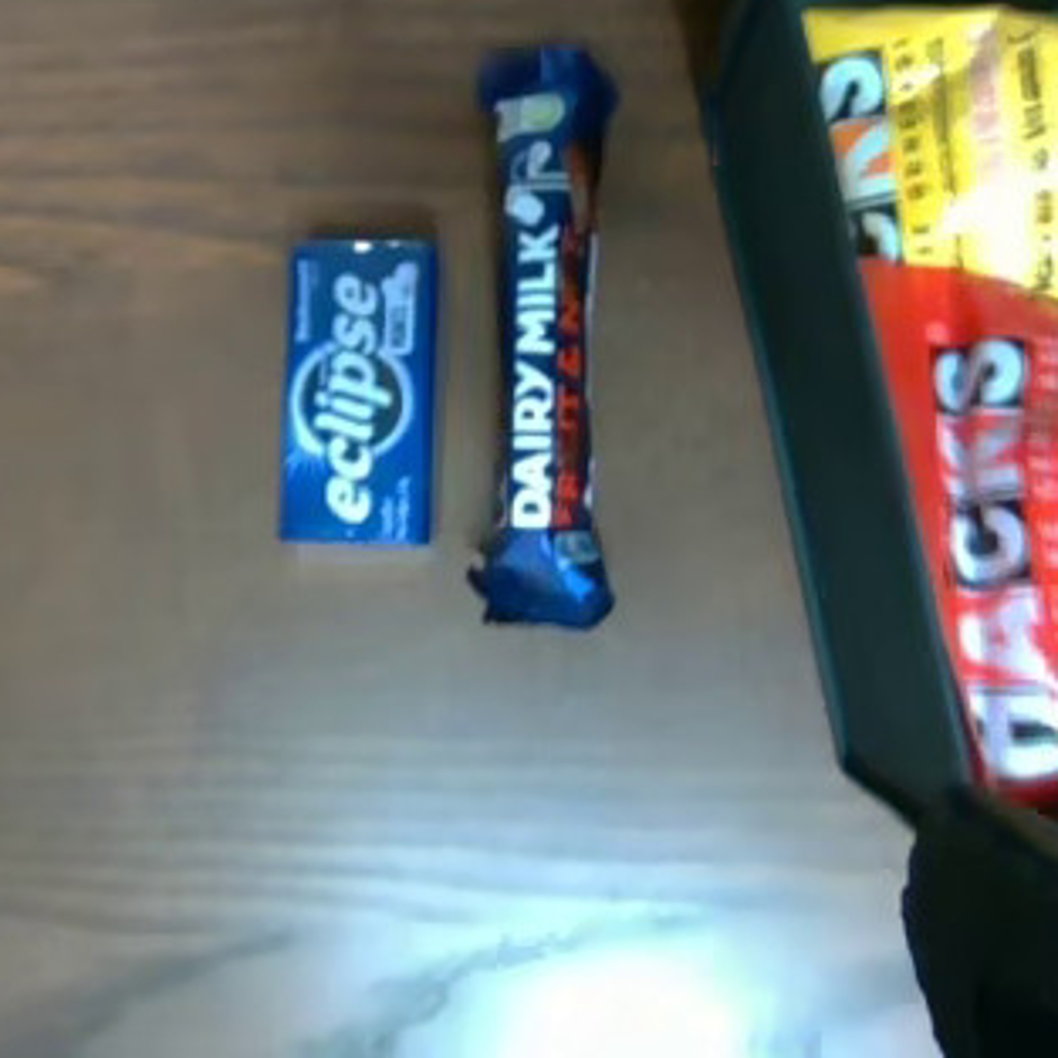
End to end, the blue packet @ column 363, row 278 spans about 7.6 cm.
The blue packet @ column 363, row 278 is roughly 3.8 cm across.
